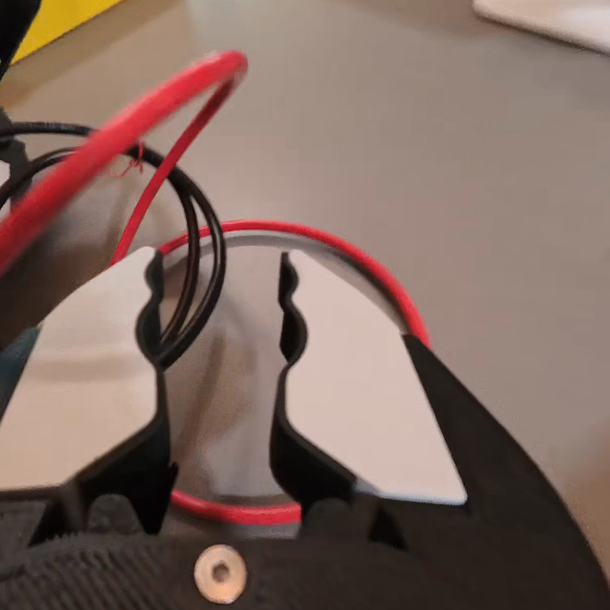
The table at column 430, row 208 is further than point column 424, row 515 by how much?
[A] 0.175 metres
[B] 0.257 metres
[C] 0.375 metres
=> A
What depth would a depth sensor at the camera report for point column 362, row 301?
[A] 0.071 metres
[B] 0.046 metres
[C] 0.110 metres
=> C
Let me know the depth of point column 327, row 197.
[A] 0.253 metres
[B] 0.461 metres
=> A
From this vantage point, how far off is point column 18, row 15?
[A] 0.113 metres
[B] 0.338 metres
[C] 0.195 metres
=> C
